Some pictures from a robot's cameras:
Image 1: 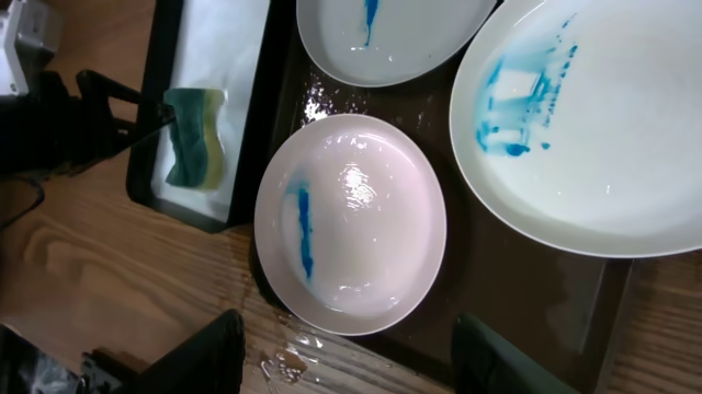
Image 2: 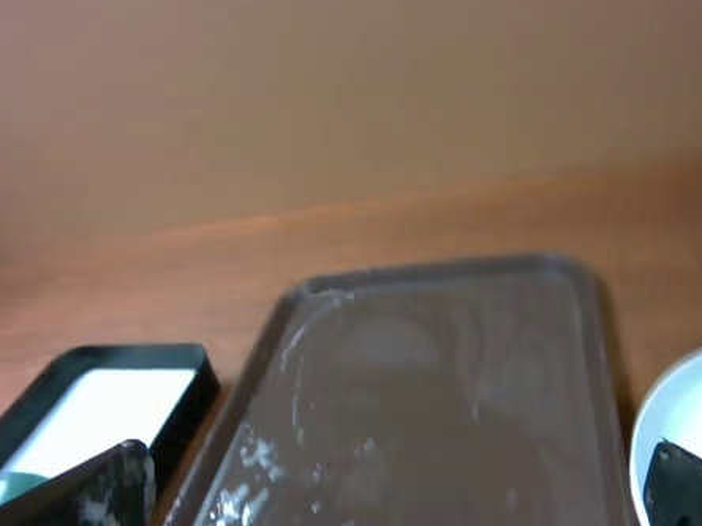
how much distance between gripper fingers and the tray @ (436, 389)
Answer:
about 11.9 in
